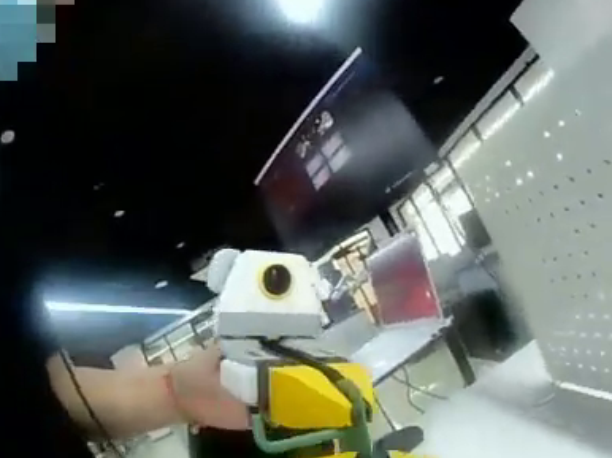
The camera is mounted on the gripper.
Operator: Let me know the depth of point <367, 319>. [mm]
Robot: Roughly 4165 millimeters.
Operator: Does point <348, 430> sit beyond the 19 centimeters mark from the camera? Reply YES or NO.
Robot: NO.
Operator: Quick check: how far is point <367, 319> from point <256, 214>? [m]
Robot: Roughly 2.06 meters.
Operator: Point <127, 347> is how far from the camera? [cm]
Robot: Roughly 502 centimeters.
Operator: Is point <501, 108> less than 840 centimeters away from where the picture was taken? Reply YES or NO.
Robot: YES.
